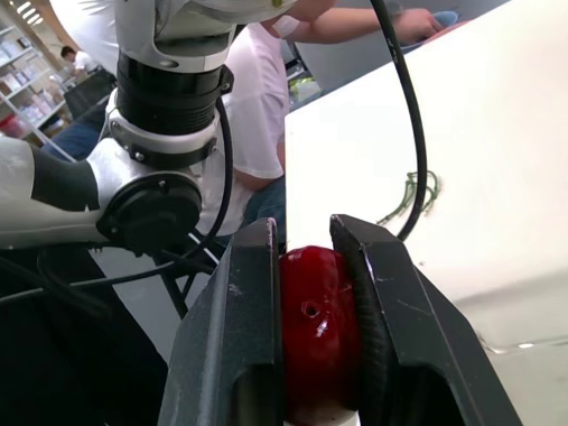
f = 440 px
1. How far into the scene is the red cherry @ (316, 335), counting from the camera?
a: 69 mm b: 279 mm c: 139 mm
a
2. Say the depth of point (484, 19).
a: 1133 mm b: 551 mm c: 130 mm d: 268 mm
b
3. From the viewpoint of this shot, is point (402, 251) under 170 mm away?
a: No b: Yes
b
4. Is it the case that point (178, 22) is closer to the camera than point (348, 400)?
a: No b: Yes
a
